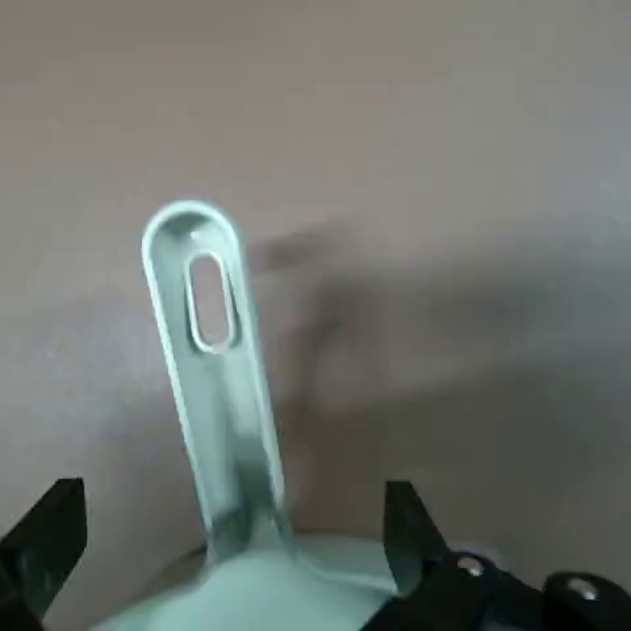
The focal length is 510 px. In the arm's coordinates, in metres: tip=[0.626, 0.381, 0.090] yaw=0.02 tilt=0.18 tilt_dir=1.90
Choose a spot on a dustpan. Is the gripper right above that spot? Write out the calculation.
Dustpan: pixel (251, 600)
Spot straight below the gripper: (249, 463)
Error right in the picture ≈ 0.000 m
Error up in the picture ≈ -0.054 m
Picture right, in the arm's axes = (cos(yaw), sin(yaw)) = (cos(0.02), sin(0.02)) = (1.000, 0.020)
Picture up, in the arm's axes = (-sin(yaw), cos(yaw)) = (-0.020, 1.000)
Move = error right · picture right + error up · picture up = 0.000 · (1.000, 0.020) + (-0.054) · (-0.020, 1.000) = (0.001, -0.054) m
New position = tip + move = (0.626, 0.381) + (0.001, -0.054) = (0.627, 0.327) m
Length of the move = √(0.001² + (-0.054)²) = 0.054 m
Lined up (within 0.02 m)? 0.054 ≥ 0.02, so no
